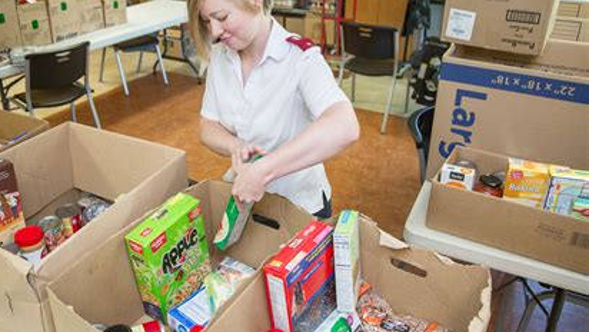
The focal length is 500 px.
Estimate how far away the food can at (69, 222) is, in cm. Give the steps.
Opposite edges: (65, 204), (75, 233)
Physical size ≈ 8.0 cm
Size in pixels = √((75 − 65)² + (233 − 204)²) = 31 px
Distance from the camera = focal length × physical size ÷ size in pixels = 500 × 8.0 ÷ 31 = 129.0 cm
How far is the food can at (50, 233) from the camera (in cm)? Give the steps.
Opposite edges: (46, 215), (58, 245)
Physical size ≈ 7.8 cm
Size in pixels = √((58 − 46)² + (245 − 215)²) = 32 px
Distance from the camera = focal length × physical size ÷ size in pixels = 500 × 7.8 ÷ 32 = 121.9 cm
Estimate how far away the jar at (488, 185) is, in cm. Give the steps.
Opposite edges: (473, 188), (503, 188)
Physical size ≈ 7.8 cm
Size in pixels = 503 − 473 = 30 px
Distance from the camera = focal length × physical size ÷ size in pixels = 500 × 7.8 ÷ 30 = 130.0 cm
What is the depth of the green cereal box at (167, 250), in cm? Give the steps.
Opposite edges: (184, 193), (163, 322)
Physical size ≈ 27.5 cm
Size in pixels = √((184 − 163)² + (322 − 193)²) = 131 px
Distance from the camera = focal length × physical size ÷ size in pixels = 500 × 27.5 ÷ 131 = 105.0 cm
